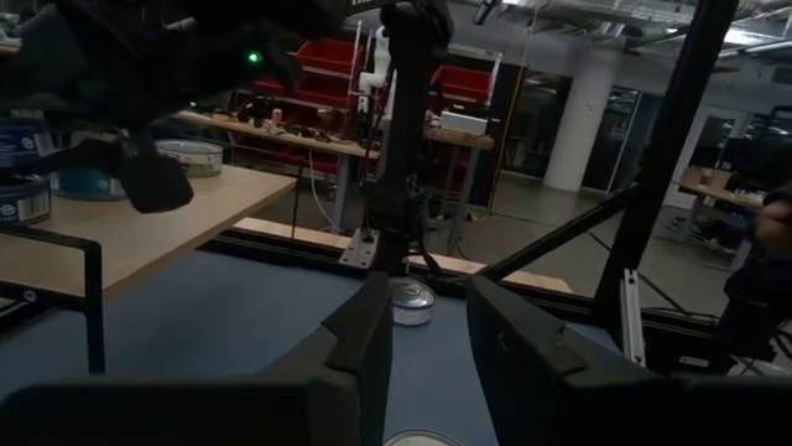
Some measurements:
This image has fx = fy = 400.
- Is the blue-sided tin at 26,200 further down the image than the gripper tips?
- No.
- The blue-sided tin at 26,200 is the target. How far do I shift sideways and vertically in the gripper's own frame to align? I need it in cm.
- It's 29.7 cm to the left and 2.9 cm down.
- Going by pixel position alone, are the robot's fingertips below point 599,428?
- No.
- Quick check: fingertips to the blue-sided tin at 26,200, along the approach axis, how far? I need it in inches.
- It's 7.7 in.
